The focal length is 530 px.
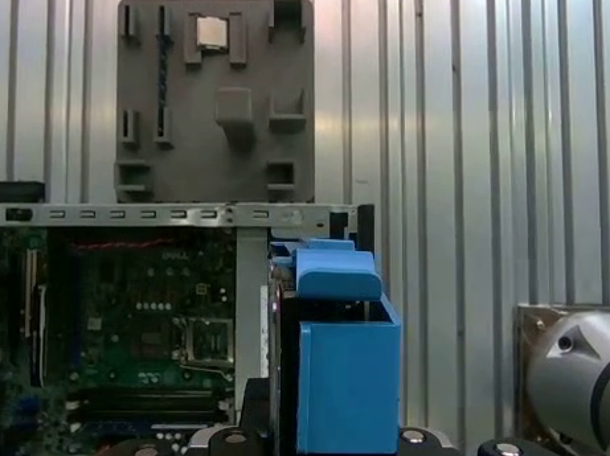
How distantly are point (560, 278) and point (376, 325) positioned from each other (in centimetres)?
54.1

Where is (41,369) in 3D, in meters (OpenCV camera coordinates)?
(-0.231, 0.124, 0.454)

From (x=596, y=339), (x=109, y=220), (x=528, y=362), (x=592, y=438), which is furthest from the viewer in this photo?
(x=528, y=362)

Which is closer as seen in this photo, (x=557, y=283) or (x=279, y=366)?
(x=279, y=366)

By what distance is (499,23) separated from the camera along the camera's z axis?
0.57m

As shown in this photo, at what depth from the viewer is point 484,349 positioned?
0.57 metres

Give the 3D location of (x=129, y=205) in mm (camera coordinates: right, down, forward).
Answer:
(-128, -16, 375)

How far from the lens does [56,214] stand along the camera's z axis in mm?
372

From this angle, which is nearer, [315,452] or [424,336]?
[315,452]

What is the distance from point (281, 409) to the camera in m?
0.11

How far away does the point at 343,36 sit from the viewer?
56.4 centimetres

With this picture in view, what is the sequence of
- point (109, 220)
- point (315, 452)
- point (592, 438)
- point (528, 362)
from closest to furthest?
1. point (315, 452)
2. point (109, 220)
3. point (592, 438)
4. point (528, 362)

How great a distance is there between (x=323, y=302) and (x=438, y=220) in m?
0.48

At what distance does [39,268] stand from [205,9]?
31.8 cm

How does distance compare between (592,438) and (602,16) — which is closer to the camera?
(592,438)

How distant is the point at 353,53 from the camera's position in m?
0.56

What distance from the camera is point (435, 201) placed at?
1.867 feet

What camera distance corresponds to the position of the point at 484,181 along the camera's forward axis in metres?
0.57

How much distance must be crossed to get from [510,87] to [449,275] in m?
0.22

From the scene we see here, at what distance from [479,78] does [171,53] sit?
1.094 ft

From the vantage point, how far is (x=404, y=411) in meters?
0.57

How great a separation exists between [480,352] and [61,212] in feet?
1.44

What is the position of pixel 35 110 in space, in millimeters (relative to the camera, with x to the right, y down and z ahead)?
(-289, -126, 540)
